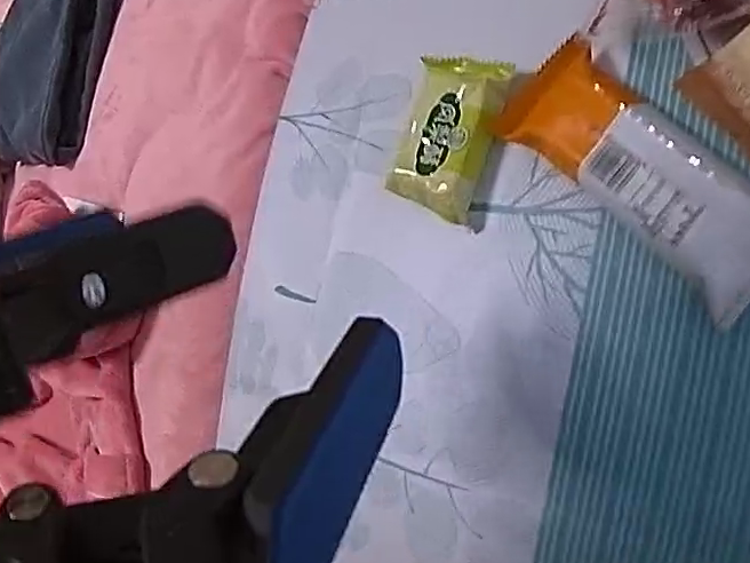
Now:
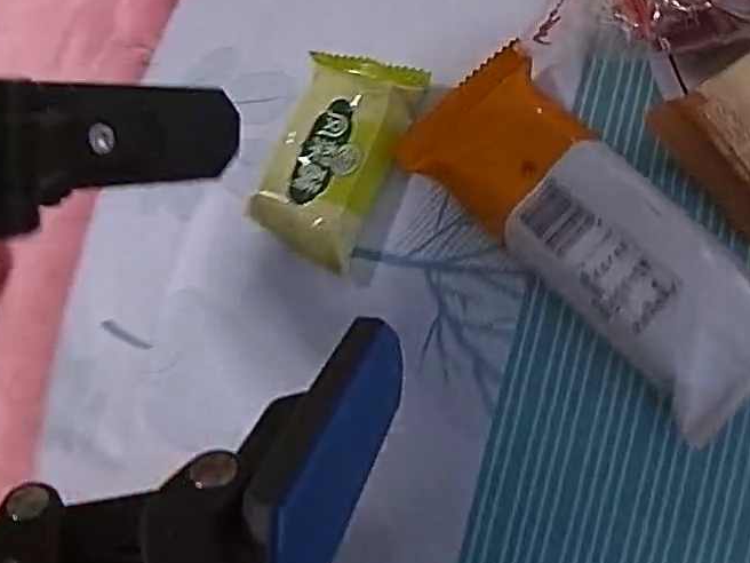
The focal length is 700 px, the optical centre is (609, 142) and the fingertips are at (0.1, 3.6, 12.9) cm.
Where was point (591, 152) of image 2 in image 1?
[635, 115]
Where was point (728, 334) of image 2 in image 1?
[743, 244]
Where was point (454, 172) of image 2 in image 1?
[539, 138]
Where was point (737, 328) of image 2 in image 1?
out of view
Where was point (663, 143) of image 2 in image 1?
[694, 99]
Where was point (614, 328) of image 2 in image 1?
[660, 245]
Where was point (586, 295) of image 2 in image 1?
[638, 221]
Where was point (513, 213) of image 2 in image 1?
[582, 166]
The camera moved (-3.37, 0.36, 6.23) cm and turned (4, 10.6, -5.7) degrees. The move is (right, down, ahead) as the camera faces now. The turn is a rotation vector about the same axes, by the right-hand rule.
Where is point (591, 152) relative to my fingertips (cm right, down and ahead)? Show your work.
Match in image 1: (635, 115)
Lens distortion: small
Without the rotation = (635, 115) rotated by (-4, -10.6, 5.7) degrees = (505, 160)
Parallax in x = 505 − 591 = -86 px
Pixels from centre = 505 − 609 = -104 px
Depth = (focal length × move right − pixels from centre × move ahead) / parallax = (700 × (-3.37) − (-104) × 6.23) / (-86) = (-2359 − (-647.92)) / (-86) = -1711.08 / (-86) = 19.9 cm
Right of the camera = (x − centre x) × depth / focal length = (591 − 609) × 19.9 / 700 = -0.5 cm
Down from the camera = (y − centre y) × depth / focal length = (152 − 142) × 19.9 / 700 = 0.3 cm
From the fingertips = (right, down, depth) − fingertips = (-0.5, 0.3, 19.9) − (0.1, 3.6, 12.9) = (-0.6, -3.3, 7.0) cm
Between the fingers? no
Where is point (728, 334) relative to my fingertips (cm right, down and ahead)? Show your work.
Match in image 1: (743, 244)
Lens distortion: small
Without the rotation = (743, 244) rotated by (-4, -10.6, 5.7) degrees = (600, 299)
Parallax in x = 600 − 728 = -128 px
Pixels from centre = 600 − 609 = -9 px
Depth = (focal length × move right − pixels from centre × move ahead) / parallax = (700 × (-3.37) − (-9) × 6.23) / (-128) = (-2359 − (-56.07)) / (-128) = -2302.93 / (-128) = 18.0 cm
Right of the camera ≈ 3.2 cm
Down from the camera ≈ 5.1 cm
From the fingertips = (right, down, depth) − fingertips = (3.2, 5.1, 18.0) − (0.1, 3.6, 12.9) = (3.1, 1.5, 5.1) cm
Between the fingers? no
